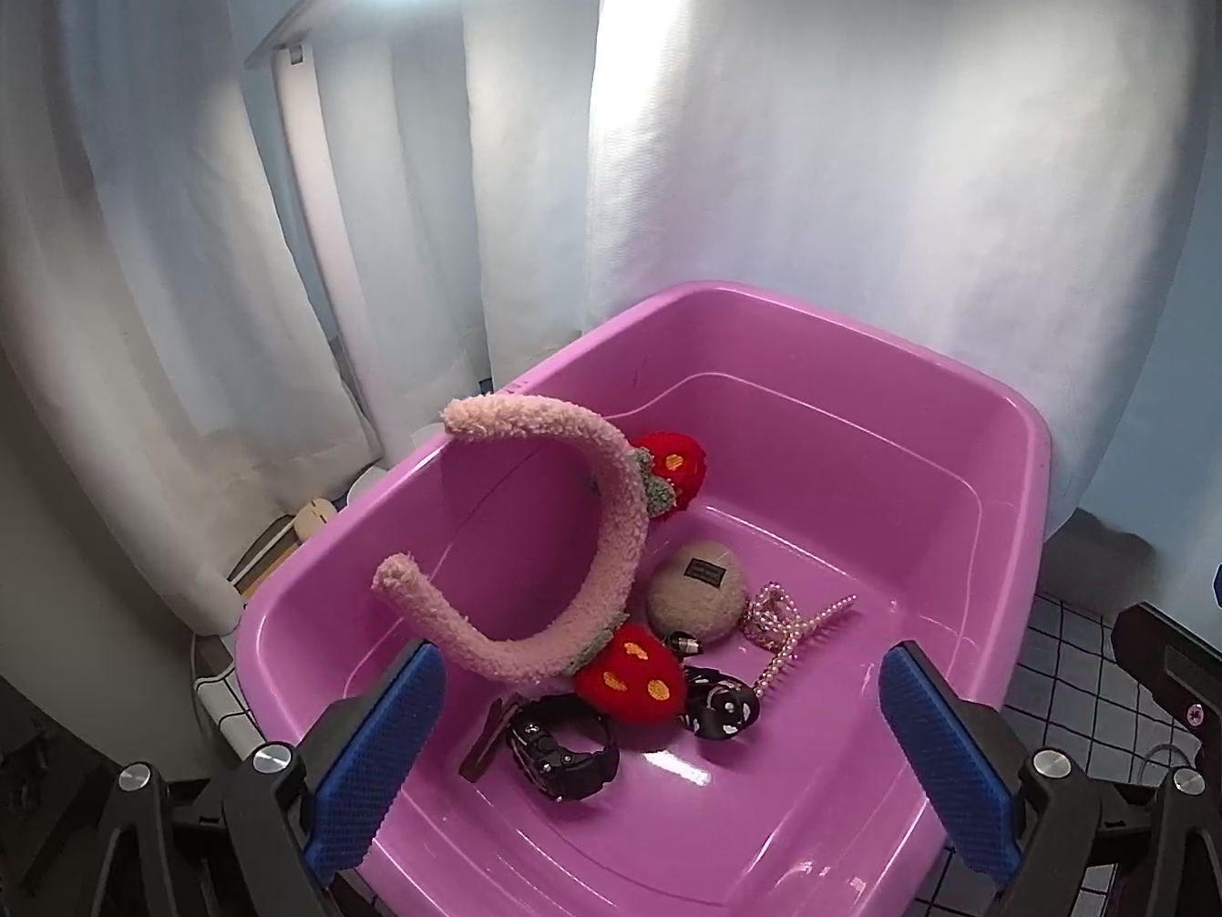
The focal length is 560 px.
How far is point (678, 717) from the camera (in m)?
0.310
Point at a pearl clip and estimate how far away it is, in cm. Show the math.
Pixel: (787, 623)
Endpoints: (756, 597), (801, 641)
Apparent span = √((801 - 756)² + (641 - 597)²) = 63 px
True span ≈ 3.9 cm
Distance = focal length × true span / apparent span = 560 × 3.9 / 63 = 34.7 cm
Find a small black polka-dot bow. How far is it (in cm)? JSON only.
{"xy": [723, 705], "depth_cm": 29.0}
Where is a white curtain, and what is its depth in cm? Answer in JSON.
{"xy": [847, 153], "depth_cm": 27.2}
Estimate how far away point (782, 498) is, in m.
0.392
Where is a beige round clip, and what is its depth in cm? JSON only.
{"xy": [696, 591], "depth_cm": 33.8}
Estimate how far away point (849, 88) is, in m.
0.244
